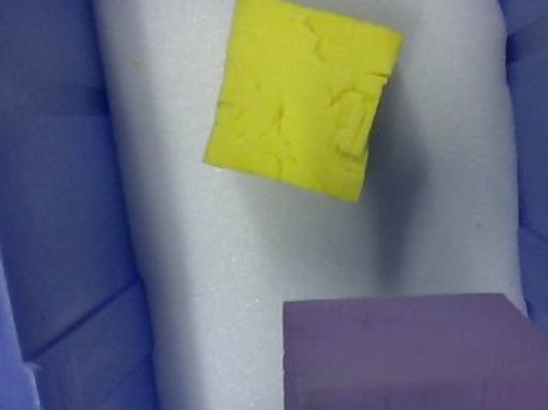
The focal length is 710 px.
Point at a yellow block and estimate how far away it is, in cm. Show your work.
Location: (309, 69)
Endpoints: (277, 178), (321, 11)
Size in pixels = sqrt((321 - 277)**2 + (178 - 11)**2) = 173 px
True size ~ 5.9 cm
Distance = focal length * true size / size in pixels = 710 * 5.9 / 173 = 24.2 cm
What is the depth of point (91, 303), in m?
0.268
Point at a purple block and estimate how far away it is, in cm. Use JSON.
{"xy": [432, 404], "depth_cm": 13.7}
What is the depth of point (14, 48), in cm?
23.0
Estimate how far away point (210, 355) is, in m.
0.317
